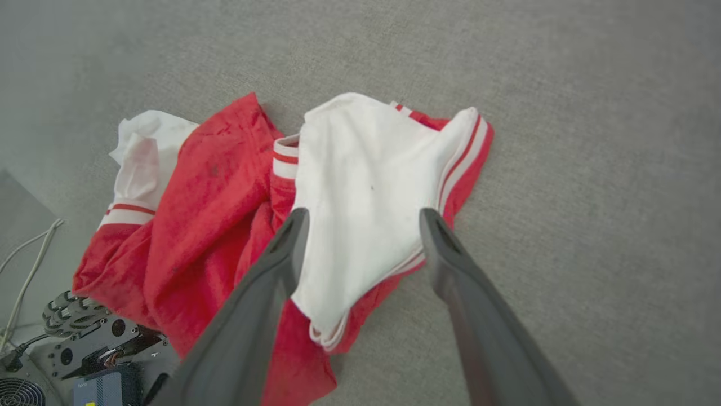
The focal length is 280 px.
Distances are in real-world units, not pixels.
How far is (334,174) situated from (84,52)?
33.2 cm

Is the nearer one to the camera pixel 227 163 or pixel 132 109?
pixel 227 163

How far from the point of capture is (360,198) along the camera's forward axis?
13.8cm

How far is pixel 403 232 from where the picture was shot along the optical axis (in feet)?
0.45

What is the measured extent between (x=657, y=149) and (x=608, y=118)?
37 millimetres

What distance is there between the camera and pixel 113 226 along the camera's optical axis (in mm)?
149

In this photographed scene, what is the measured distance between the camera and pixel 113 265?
139 mm

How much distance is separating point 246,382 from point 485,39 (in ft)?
0.83

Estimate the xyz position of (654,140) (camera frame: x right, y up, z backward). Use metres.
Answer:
(0.198, 0.040, -0.173)

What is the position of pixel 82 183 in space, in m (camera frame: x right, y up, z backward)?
(-0.244, 0.015, -0.231)

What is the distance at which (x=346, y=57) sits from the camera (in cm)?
21.6

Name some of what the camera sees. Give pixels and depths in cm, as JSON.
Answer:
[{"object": "grey woven cushion", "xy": [591, 170], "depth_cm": 17.2}]

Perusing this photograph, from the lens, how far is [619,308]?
152mm

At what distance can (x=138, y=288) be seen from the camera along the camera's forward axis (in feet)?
0.47

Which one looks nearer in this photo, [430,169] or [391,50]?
[430,169]

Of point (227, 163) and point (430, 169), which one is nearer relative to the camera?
point (430, 169)

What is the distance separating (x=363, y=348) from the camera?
17.0 centimetres

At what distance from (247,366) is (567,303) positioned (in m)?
0.18
